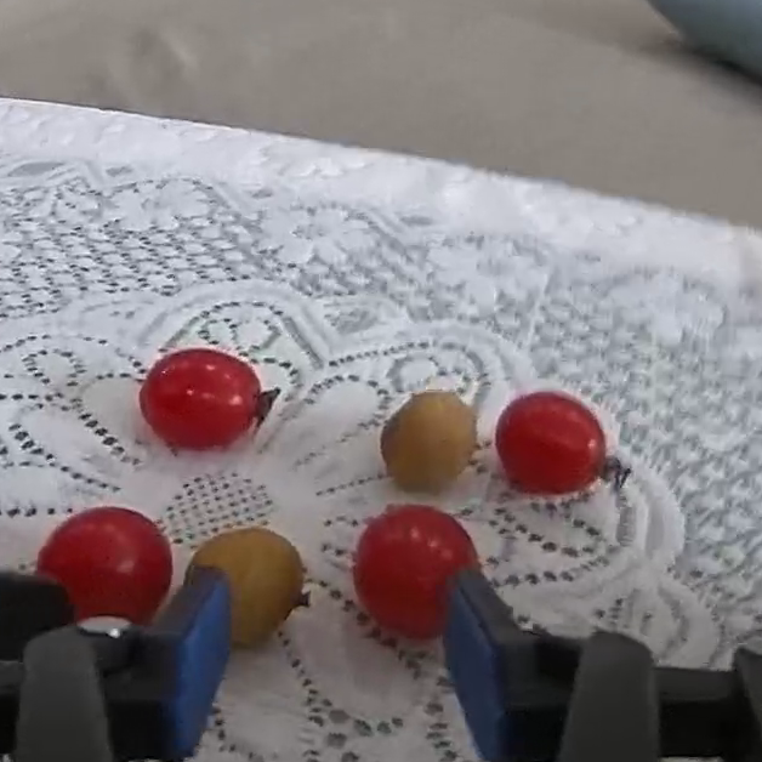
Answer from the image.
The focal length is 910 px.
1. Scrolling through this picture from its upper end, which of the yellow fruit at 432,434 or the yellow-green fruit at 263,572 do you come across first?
the yellow fruit
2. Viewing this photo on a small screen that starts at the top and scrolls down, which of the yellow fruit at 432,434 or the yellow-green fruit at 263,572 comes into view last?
the yellow-green fruit
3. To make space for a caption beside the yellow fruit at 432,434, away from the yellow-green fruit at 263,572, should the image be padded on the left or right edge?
right
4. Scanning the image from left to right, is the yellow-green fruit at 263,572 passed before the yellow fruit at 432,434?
yes
